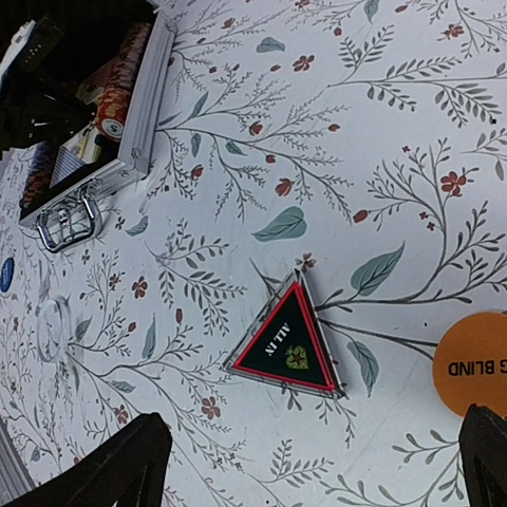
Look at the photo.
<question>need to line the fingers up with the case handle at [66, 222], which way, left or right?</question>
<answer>left</answer>
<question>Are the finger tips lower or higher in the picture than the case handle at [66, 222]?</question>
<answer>lower</answer>
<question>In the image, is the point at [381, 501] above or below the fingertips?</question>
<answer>below</answer>
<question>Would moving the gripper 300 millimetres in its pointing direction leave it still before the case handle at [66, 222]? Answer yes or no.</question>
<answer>no</answer>
